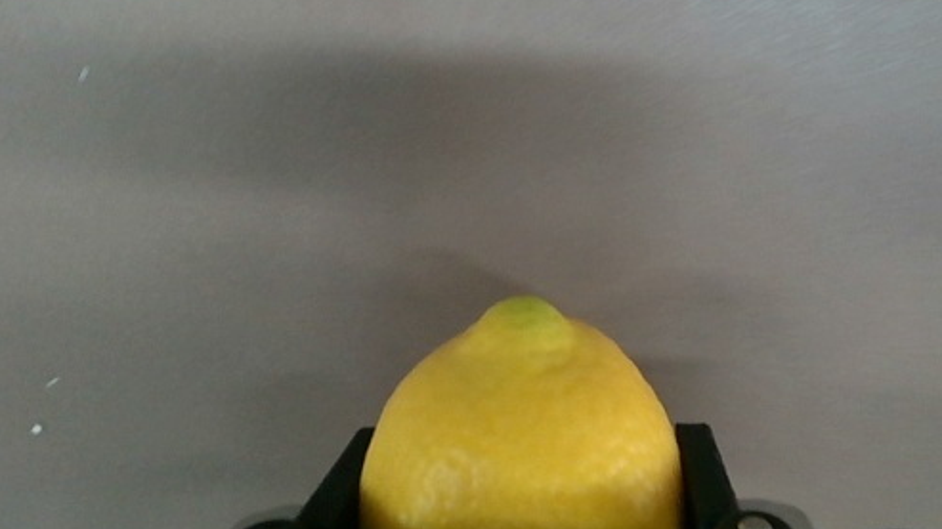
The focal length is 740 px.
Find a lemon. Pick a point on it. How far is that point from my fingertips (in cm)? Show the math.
Where the fingertips would meet: at (533, 457), depth ≈ 16.4 cm
Lemon: at (524, 495), depth ≈ 11.4 cm
Ahead = object depth − fingertip depth = 11.4 − 16.4 = -5.0 cm
Right of the fingertips ≈ 0.2 cm
Down from the fingertips ≈ -1.2 cm
Distance = √(ahead² + right² + down²) = √((-5.0)² + 0.2² + (-1.2)²) = 5.1 cm
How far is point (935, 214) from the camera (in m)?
0.179
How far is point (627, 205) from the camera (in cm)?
18.0
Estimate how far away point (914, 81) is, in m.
0.173
